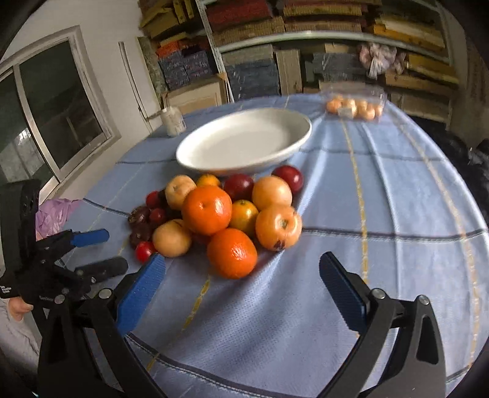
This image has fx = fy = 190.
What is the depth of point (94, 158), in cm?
102.7
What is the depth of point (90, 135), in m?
1.08
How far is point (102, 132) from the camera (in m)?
1.14
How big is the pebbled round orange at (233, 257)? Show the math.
True span ≈ 4.6 cm
Edges: (220, 231), (244, 277)
Span in the image = √((244 - 220)² + (277 - 231)²) = 52 px
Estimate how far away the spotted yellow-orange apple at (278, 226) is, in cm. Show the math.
True span ≈ 4.3 cm
Edges: (278, 204), (278, 250)
Span in the image = 250 - 204 = 46 px
Depth = focal length × true span / span in the image = 190 × 4.3 / 46 = 17.8 cm
